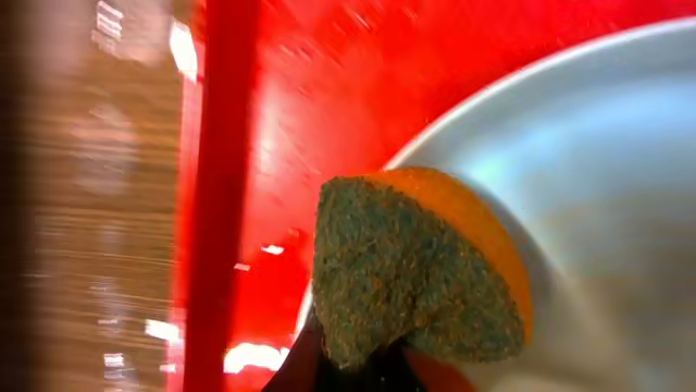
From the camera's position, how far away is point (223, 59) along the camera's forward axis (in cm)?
10.9

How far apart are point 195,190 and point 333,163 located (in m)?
0.047

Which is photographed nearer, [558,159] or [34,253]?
[558,159]

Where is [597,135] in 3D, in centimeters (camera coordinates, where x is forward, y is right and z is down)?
(8.8, 6.2, -1.5)

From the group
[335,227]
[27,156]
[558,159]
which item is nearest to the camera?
[335,227]

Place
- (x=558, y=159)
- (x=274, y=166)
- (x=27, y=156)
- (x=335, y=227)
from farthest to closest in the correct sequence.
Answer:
(x=27, y=156) > (x=274, y=166) > (x=558, y=159) > (x=335, y=227)

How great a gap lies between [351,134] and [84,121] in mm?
99

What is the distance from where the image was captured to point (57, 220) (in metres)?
0.132

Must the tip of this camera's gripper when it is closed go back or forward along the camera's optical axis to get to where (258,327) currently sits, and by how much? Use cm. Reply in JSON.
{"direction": "forward", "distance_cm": 2.4}

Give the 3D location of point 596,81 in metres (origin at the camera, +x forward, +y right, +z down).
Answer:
(0.084, 0.060, -0.028)

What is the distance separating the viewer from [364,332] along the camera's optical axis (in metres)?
0.067

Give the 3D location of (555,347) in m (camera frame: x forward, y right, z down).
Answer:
(0.097, 0.057, 0.042)

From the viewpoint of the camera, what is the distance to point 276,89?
109 millimetres

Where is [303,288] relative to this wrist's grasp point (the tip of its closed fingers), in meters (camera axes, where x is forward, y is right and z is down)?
(0.019, -0.014, -0.004)

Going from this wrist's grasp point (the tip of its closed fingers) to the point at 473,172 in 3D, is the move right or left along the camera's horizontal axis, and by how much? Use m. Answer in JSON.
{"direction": "right", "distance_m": 0.035}

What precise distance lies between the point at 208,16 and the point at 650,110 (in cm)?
12.0

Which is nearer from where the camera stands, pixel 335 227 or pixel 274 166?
pixel 335 227

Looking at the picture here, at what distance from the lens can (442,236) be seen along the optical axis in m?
0.072

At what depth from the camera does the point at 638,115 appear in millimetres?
85

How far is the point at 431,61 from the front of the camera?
0.101 meters

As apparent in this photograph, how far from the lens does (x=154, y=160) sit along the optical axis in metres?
0.122

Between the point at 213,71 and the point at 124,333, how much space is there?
10.2cm

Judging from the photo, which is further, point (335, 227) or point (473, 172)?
point (473, 172)

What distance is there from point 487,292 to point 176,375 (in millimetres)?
115

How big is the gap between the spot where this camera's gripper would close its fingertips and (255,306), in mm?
38

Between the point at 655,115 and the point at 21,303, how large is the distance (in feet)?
0.723

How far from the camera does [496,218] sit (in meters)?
0.095
